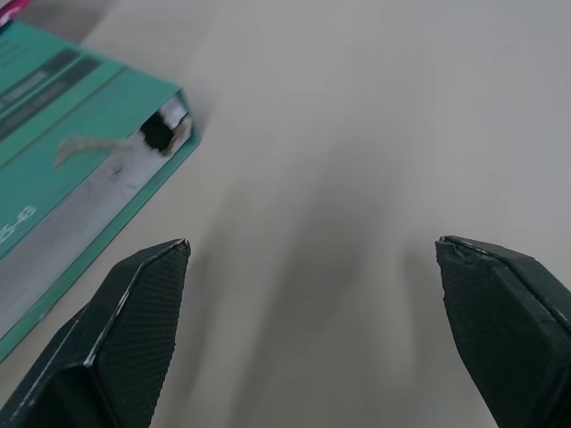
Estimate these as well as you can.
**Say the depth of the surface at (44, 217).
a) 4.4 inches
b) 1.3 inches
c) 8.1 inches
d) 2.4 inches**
a) 4.4 inches

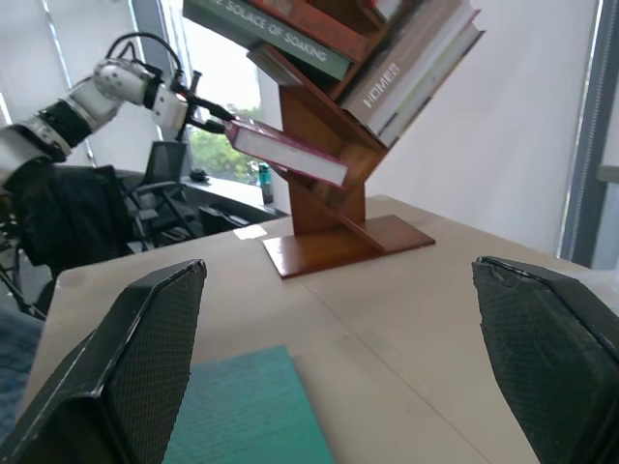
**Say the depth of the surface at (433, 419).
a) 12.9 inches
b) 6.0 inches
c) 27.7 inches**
a) 12.9 inches

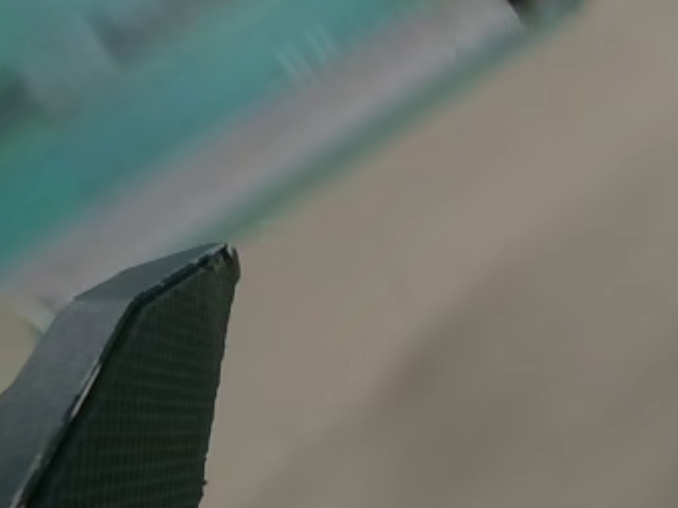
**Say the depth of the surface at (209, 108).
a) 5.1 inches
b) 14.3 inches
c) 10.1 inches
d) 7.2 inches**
d) 7.2 inches

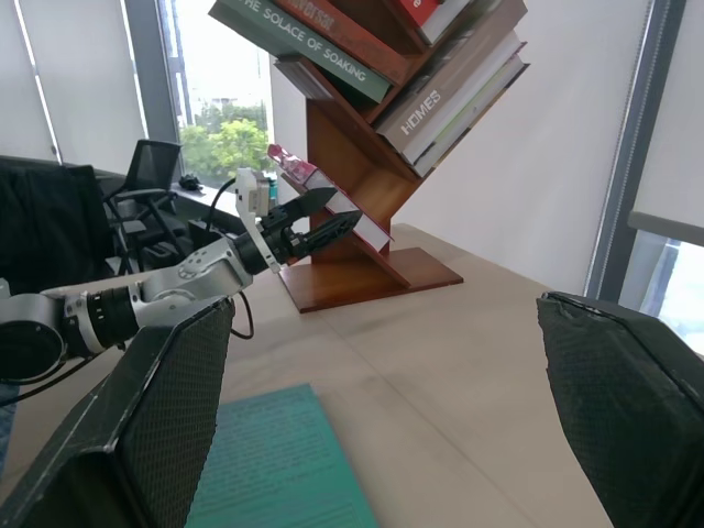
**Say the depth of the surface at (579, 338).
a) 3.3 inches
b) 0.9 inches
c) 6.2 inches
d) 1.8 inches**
a) 3.3 inches

